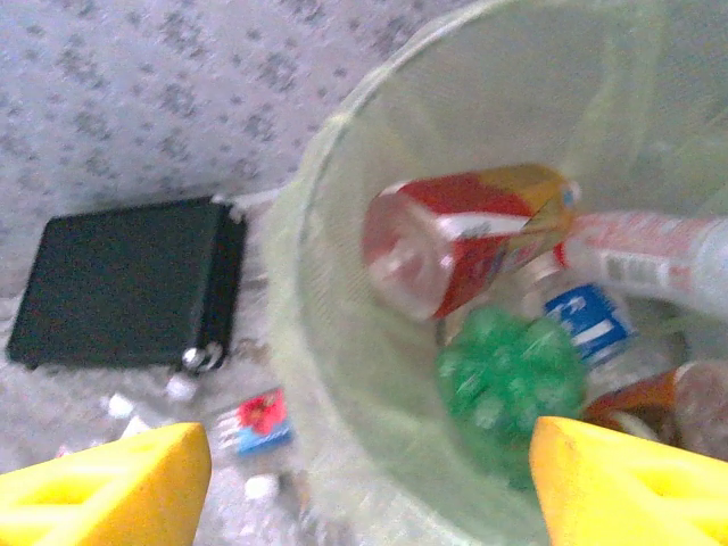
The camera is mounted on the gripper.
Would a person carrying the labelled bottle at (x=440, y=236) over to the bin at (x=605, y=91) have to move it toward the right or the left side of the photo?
right
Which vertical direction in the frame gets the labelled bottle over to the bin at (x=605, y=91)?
up
